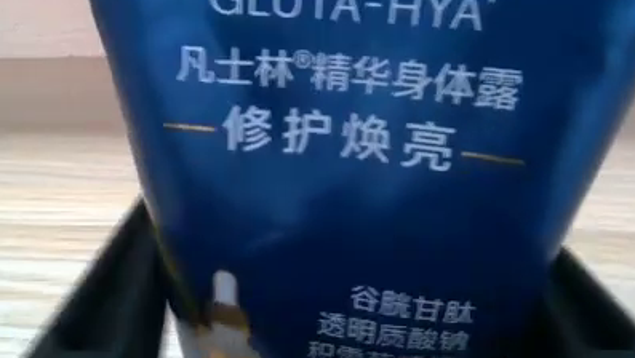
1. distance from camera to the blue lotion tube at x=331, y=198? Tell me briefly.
Along the camera's viewing axis, the blue lotion tube at x=331, y=198 is 7.1 centimeters out.
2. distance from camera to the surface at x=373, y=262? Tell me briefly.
Along the camera's viewing axis, the surface at x=373, y=262 is 7.4 centimeters out.
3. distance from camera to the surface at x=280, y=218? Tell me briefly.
Along the camera's viewing axis, the surface at x=280, y=218 is 7.3 centimeters out.
